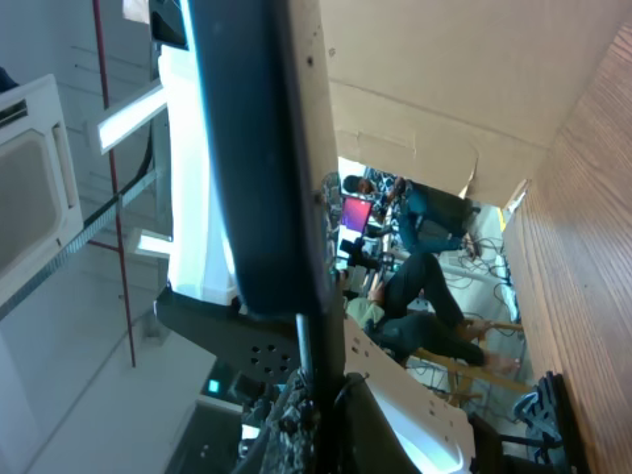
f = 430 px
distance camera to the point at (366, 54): 85.4 cm.
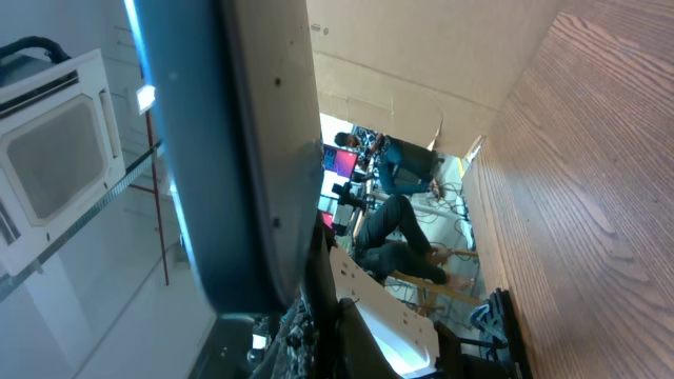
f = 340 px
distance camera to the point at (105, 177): 234.2 cm.
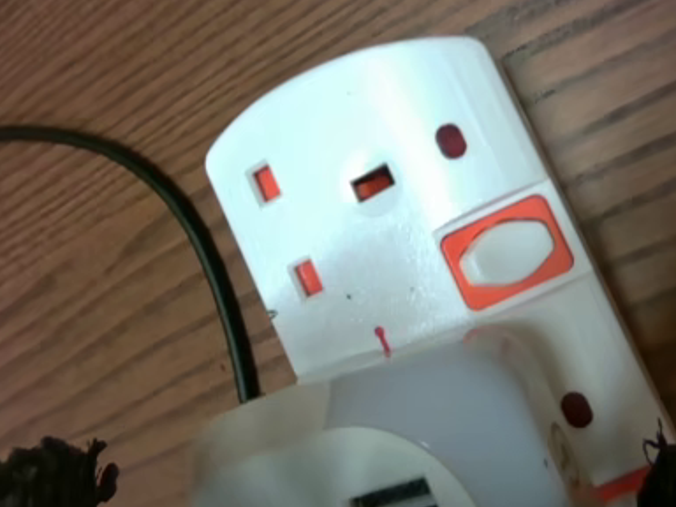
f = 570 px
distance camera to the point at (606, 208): 11.8 cm.
